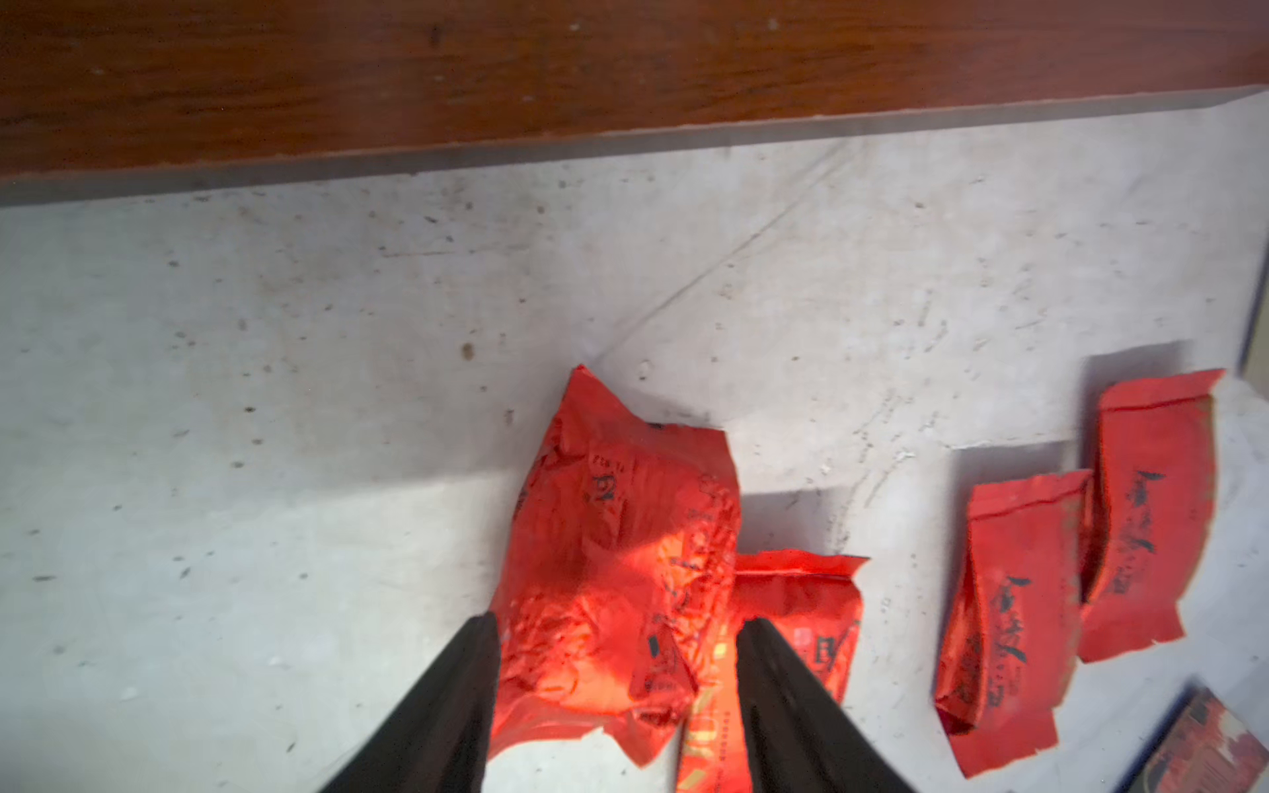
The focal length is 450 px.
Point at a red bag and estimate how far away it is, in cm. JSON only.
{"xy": [618, 571], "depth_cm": 10.8}
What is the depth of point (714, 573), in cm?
11.6
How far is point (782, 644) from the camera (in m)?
0.082
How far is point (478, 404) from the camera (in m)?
0.125
